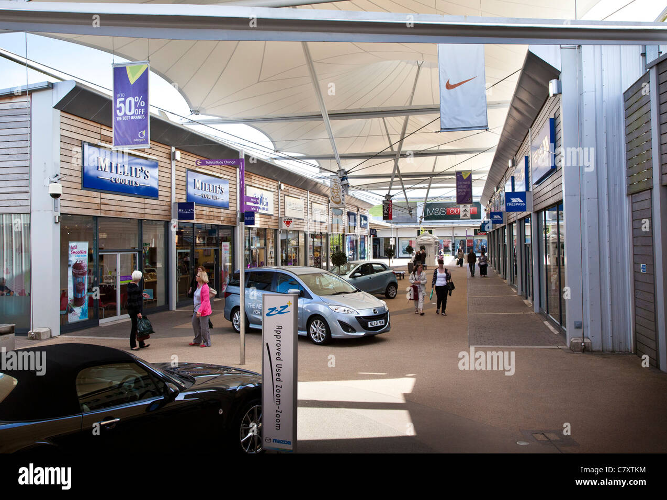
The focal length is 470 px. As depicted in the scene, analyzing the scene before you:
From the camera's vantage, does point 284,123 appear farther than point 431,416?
Yes

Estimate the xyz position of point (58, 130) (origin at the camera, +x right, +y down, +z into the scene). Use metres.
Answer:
(-6.69, -2.91, 11.35)

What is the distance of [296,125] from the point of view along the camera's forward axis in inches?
1197

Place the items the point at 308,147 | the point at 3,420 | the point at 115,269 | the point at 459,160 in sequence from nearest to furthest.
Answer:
1. the point at 3,420
2. the point at 115,269
3. the point at 308,147
4. the point at 459,160

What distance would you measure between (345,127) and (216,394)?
31728 millimetres

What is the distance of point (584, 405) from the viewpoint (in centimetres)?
591

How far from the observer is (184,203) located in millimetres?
16142

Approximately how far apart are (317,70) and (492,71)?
7.85m

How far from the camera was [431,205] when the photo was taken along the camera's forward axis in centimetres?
7192

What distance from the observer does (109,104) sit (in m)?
12.3

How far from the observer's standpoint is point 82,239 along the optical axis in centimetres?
1236

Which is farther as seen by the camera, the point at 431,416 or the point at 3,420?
the point at 431,416

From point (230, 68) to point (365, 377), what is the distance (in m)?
16.9

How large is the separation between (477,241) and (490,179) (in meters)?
44.4

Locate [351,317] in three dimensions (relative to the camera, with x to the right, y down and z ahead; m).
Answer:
(0.38, 1.39, 9.68)

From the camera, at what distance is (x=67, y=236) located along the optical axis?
11.8 m

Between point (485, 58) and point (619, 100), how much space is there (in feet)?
40.3

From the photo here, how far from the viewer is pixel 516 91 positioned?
12420mm

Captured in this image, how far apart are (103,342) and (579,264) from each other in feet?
33.2

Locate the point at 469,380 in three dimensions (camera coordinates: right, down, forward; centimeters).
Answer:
(212, 203, 728)

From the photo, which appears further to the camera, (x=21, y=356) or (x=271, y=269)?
(x=271, y=269)

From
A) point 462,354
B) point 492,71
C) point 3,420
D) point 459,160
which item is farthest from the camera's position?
point 459,160

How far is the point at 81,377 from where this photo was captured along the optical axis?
3.53 m
